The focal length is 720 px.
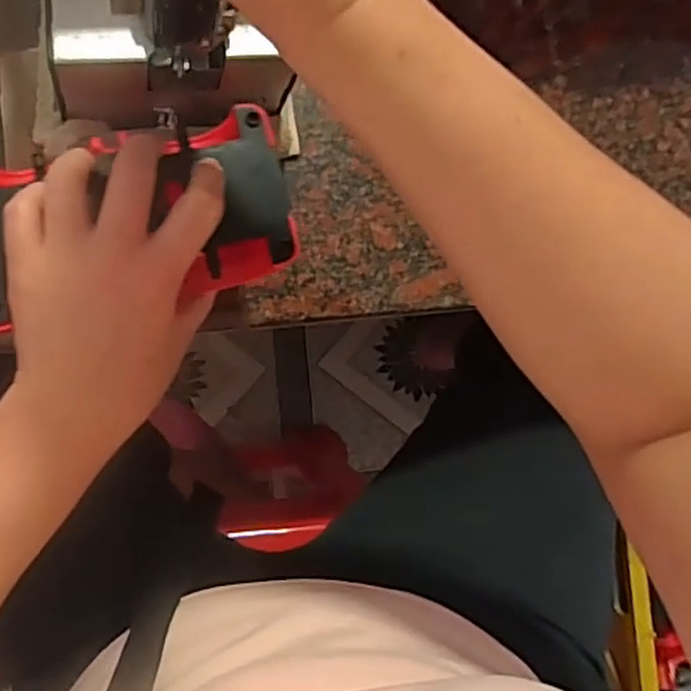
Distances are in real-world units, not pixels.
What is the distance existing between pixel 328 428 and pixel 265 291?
719mm

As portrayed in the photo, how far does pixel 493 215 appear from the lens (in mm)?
250

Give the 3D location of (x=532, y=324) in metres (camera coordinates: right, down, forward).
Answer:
(0.062, -0.008, 0.272)

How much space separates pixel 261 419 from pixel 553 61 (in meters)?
0.704

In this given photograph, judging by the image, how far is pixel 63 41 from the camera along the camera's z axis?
1.045ft

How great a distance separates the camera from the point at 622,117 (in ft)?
1.641

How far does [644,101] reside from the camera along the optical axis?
50.5 centimetres

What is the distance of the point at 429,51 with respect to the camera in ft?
0.755

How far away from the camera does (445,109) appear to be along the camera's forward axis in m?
0.232

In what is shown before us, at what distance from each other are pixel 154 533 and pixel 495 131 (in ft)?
1.239

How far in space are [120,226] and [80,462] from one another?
0.102m

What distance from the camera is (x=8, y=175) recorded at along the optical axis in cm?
32.7

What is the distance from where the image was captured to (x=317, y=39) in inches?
8.65

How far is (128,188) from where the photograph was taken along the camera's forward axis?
29.3 centimetres

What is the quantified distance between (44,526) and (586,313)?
0.745ft

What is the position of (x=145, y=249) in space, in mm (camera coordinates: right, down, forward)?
(-85, -40, 289)

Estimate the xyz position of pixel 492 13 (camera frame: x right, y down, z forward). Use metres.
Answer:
(0.089, -0.218, 0.488)
